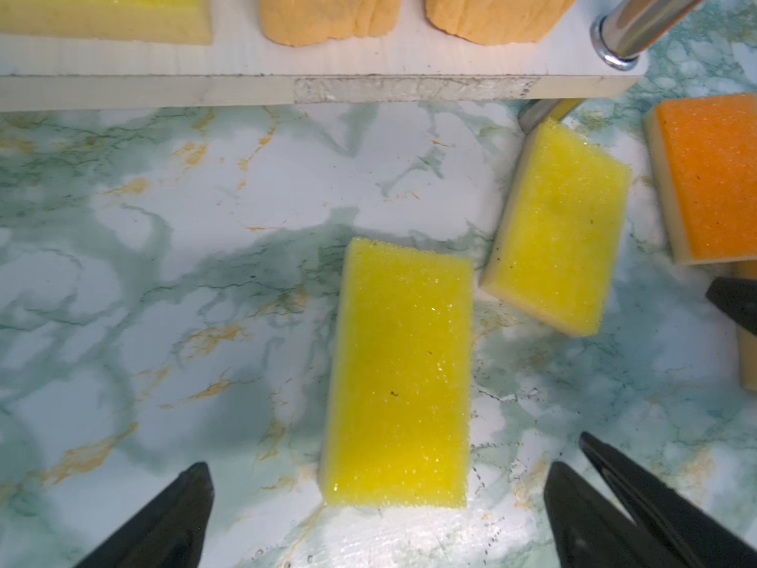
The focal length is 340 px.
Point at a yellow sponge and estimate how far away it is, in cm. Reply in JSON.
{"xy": [115, 20], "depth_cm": 11.3}
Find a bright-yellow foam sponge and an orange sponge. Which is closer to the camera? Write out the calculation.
Bright-yellow foam sponge: pixel (394, 455), depth: about 15.9 cm
Orange sponge: pixel (730, 219), depth: about 23.5 cm
Compare the depths: 15.9 < 23.5
Closer: bright-yellow foam sponge
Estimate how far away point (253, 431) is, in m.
0.166
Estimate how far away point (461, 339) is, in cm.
17.7
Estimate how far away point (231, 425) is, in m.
0.164
